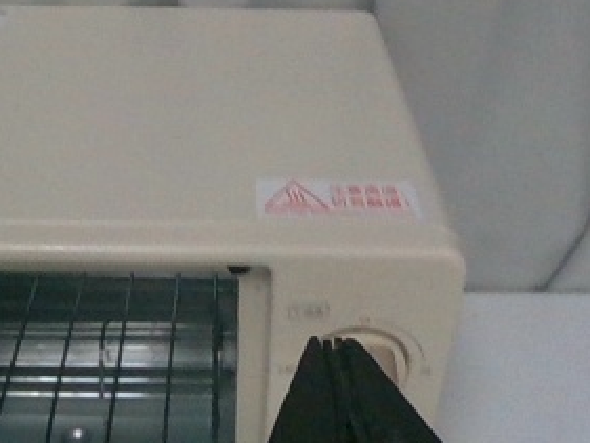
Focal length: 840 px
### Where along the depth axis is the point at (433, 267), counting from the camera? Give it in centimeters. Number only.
27.5

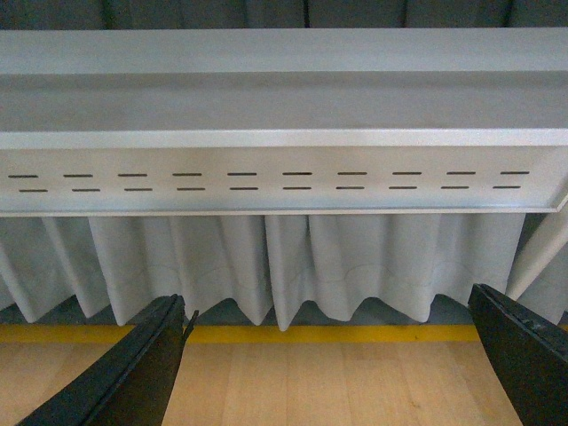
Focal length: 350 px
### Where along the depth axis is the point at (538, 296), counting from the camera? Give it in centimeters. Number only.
70.8

